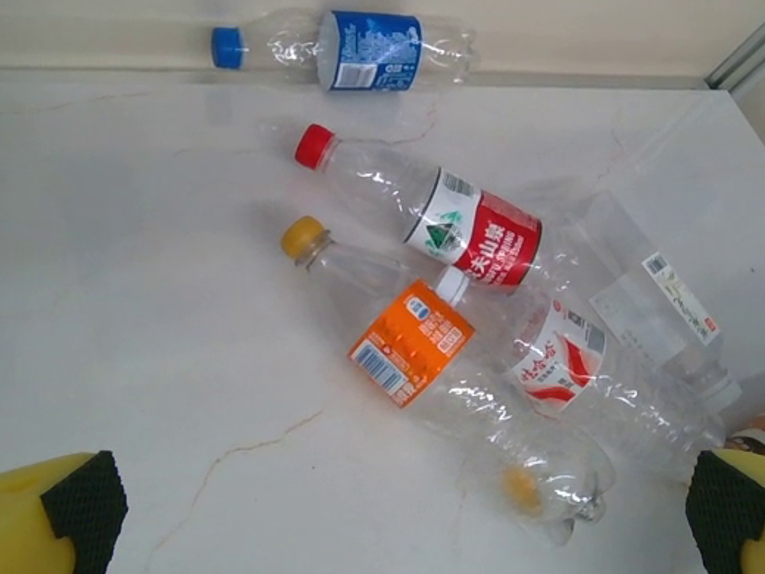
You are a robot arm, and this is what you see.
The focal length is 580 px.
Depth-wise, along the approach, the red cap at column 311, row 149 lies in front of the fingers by 34.7 cm.
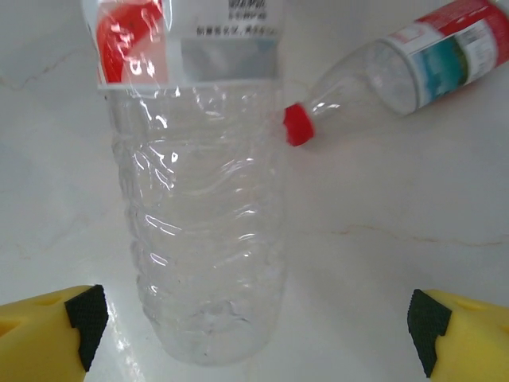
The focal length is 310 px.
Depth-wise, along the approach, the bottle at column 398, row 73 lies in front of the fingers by 19.0 cm.
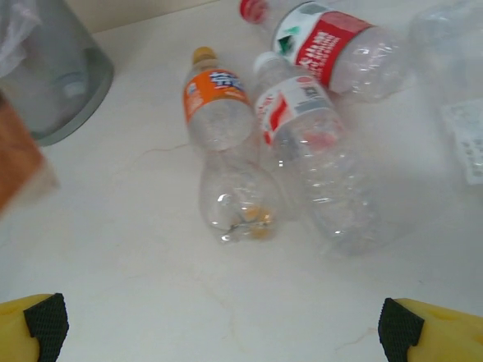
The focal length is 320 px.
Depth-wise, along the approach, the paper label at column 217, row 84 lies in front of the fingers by 26.5 cm.
